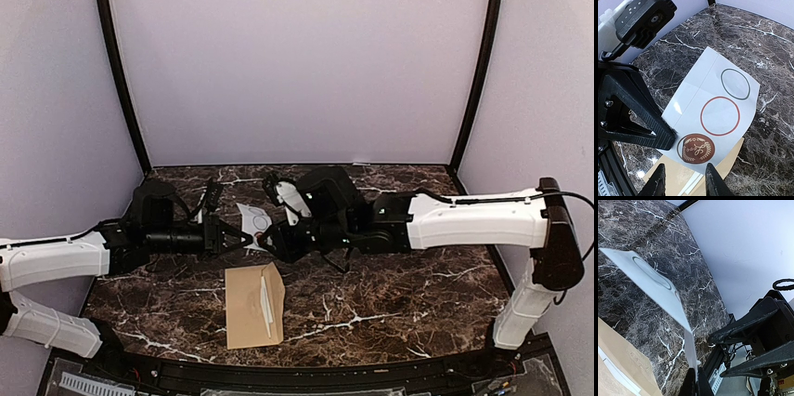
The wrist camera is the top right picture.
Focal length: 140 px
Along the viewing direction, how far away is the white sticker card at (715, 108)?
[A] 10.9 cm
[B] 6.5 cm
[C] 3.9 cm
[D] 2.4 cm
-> A
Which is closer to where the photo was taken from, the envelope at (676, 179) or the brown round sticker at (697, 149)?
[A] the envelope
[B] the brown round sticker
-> B
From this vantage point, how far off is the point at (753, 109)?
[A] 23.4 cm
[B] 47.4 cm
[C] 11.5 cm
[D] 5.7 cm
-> C
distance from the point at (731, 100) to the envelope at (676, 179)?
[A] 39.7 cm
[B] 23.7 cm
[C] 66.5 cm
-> B
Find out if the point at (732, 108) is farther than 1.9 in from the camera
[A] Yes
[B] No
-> A
